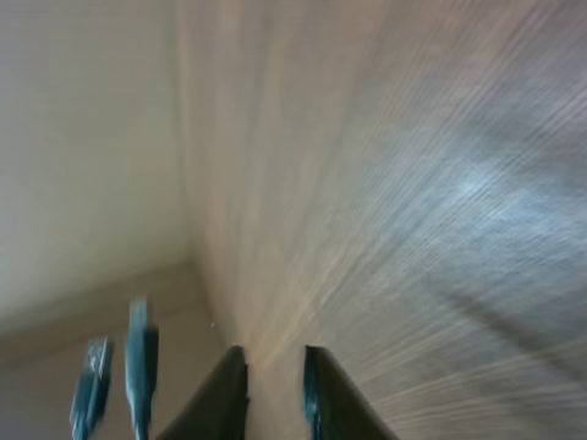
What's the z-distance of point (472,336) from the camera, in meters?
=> 0.176 m
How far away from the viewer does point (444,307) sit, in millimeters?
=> 187 mm
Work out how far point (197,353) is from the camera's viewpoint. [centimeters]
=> 92.3 cm
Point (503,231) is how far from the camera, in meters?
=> 0.147 m
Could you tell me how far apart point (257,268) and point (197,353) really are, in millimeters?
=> 564 mm
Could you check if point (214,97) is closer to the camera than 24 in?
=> Yes
